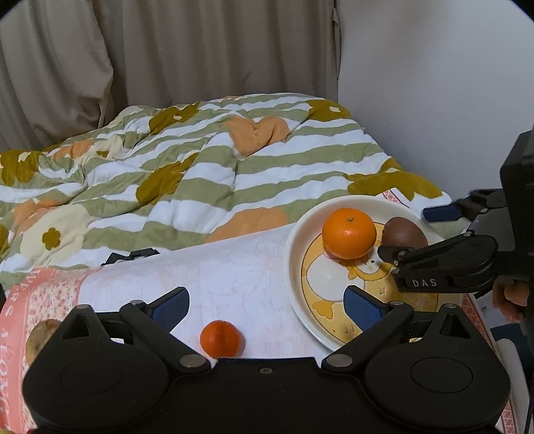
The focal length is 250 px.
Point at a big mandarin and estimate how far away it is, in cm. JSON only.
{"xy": [348, 233], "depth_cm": 24.4}
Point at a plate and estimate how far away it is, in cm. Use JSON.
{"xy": [300, 233], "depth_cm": 26.3}
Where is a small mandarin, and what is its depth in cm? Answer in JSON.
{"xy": [221, 339], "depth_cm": 19.6}
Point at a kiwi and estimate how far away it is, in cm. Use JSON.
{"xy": [404, 233], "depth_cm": 23.8}
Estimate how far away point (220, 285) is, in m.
0.260
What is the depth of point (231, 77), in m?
1.110
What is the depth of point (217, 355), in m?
0.195
